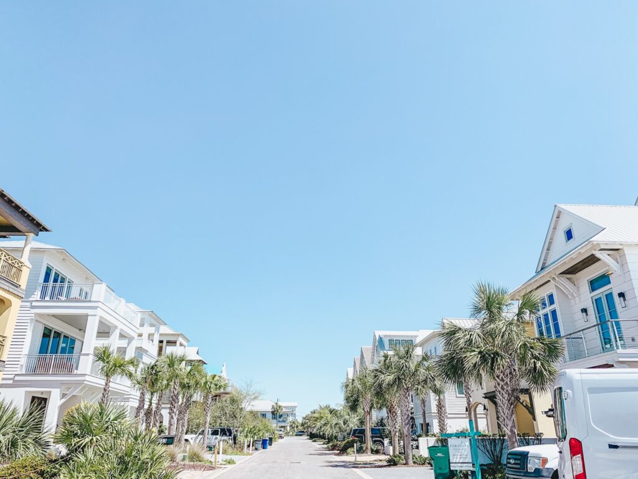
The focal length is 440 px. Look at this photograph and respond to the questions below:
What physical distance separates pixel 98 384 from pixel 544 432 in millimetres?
21728

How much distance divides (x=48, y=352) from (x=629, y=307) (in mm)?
27689

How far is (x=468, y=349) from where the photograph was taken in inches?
583

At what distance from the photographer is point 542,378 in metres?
14.6

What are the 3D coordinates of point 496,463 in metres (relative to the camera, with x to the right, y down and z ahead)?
(5.66, 7.12, 14.04)

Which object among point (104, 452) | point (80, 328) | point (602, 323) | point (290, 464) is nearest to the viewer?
point (104, 452)

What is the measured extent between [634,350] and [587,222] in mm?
5981

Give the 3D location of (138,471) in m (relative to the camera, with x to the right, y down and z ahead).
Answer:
(-3.69, 4.74, 9.04)

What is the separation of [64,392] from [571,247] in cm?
2548

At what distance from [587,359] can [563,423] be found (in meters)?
10.6

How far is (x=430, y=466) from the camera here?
21.2m

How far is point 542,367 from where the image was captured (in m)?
14.4

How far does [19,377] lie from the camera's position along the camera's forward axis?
71.2 ft

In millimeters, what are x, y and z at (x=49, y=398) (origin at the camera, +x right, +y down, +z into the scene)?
(-13170, 7780, 21578)

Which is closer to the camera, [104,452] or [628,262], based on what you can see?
[104,452]

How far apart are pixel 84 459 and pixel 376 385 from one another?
712 inches

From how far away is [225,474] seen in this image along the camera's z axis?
18172 mm

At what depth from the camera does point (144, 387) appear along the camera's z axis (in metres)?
28.3

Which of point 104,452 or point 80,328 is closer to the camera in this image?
point 104,452

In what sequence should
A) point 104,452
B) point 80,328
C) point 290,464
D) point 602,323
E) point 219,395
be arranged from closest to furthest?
1. point 104,452
2. point 602,323
3. point 290,464
4. point 80,328
5. point 219,395

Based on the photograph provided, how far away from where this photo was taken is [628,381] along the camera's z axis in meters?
6.65

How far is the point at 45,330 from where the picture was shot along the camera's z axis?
24406 mm
